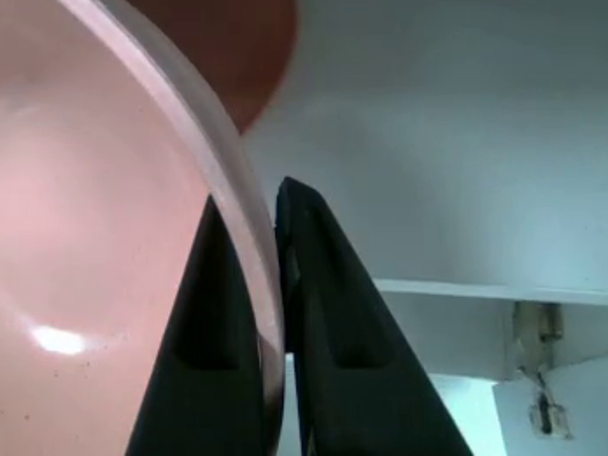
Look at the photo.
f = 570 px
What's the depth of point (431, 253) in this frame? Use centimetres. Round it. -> About 22 centimetres from the camera.
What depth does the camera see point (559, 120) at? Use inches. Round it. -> Point (559, 120) sits about 9 inches away.
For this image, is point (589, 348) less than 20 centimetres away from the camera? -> no
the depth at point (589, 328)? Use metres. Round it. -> The depth is 0.34 metres.
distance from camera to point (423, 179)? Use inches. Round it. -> Somewhere near 9 inches.
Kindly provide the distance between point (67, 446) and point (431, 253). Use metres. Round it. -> roughly 0.14 metres
